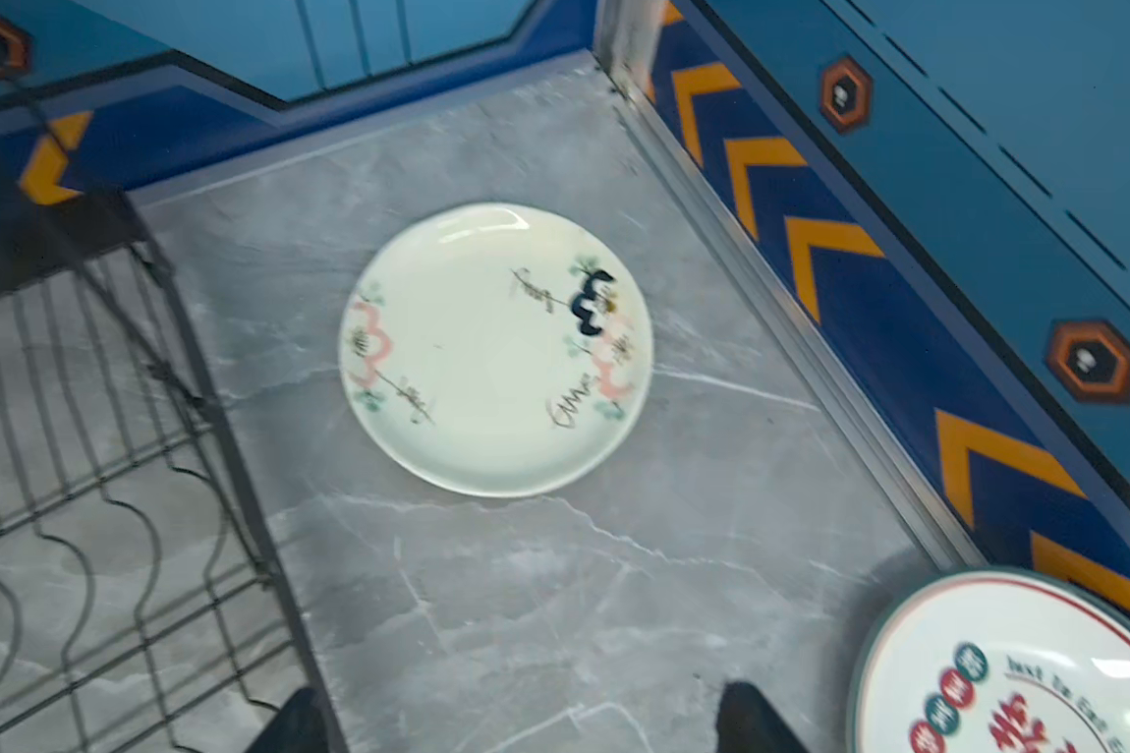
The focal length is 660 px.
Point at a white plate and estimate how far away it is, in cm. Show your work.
Position in the image: (498, 327)
Endpoints: (339, 350), (651, 350)
Apparent size = 651 - 339 = 312 px
Real size ≈ 19.7 cm
Depth = focal length · real size / apparent size = 660 · 19.7 / 312 = 41.7 cm
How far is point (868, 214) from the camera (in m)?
0.432
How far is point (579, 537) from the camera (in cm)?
38.5
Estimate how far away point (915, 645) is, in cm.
35.6
